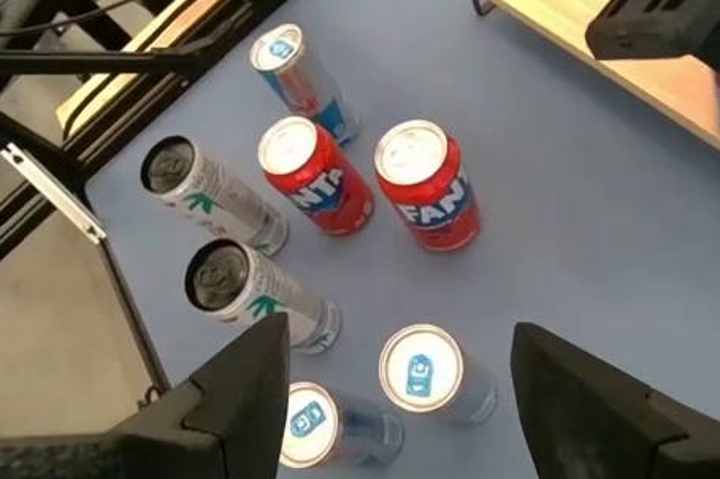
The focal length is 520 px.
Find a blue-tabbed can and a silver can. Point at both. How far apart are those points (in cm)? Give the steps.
Blue-tabbed can: pixel (292, 68), depth ~ 45.0 cm
Silver can: pixel (436, 381), depth ~ 30.0 cm
Gap in the image plane ~ 25.9 cm
Depth gap = 45.0 - 30.0 = 15.0 cm
Straight-line distance = sqrt(gap in the image plane**2 + depth gap**2) = sqrt(25.9**2 + 15.0**2) = 29.9 cm
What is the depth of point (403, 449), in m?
0.425
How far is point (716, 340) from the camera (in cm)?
36.8
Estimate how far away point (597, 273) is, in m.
0.415
